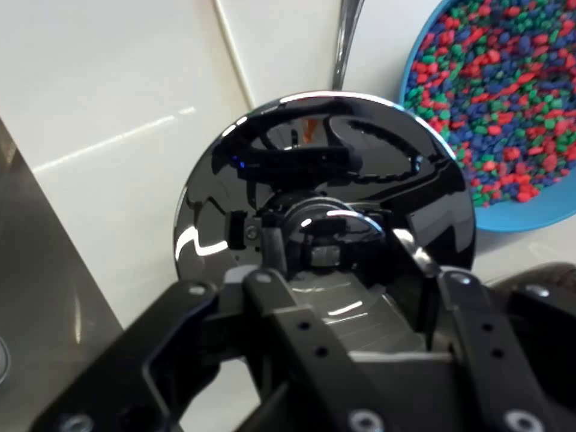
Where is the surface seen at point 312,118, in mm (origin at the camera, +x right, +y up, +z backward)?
(10, 39, -176)

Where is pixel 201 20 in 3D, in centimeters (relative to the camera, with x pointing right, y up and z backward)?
(-5.8, 13.2, -29.3)

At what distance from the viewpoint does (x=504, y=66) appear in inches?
12.27

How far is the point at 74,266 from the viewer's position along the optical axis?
503 mm

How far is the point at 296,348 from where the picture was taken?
9.0cm

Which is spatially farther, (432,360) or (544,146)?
(544,146)

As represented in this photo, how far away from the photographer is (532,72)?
1.052 ft

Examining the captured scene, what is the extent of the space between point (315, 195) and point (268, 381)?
89mm

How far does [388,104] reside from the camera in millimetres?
178

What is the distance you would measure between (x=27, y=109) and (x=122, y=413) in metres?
0.282

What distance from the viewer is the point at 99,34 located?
285 mm

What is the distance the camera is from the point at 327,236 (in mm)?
167

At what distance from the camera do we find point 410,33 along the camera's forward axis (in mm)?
320

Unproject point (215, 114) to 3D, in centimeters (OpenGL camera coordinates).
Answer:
(-5.2, 7.3, -31.4)

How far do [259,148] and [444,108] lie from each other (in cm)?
18.1

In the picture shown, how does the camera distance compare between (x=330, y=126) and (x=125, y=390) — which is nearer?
(x=125, y=390)

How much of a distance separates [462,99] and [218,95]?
17.2 centimetres

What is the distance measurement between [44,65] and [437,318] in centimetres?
29.0

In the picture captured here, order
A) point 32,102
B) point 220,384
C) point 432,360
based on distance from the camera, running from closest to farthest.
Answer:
1. point 432,360
2. point 32,102
3. point 220,384

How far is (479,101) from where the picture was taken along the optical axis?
319mm

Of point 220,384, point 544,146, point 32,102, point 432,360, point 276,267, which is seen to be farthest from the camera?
point 220,384

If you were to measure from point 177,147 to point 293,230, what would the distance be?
0.592 ft

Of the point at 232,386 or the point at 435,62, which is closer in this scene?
the point at 435,62
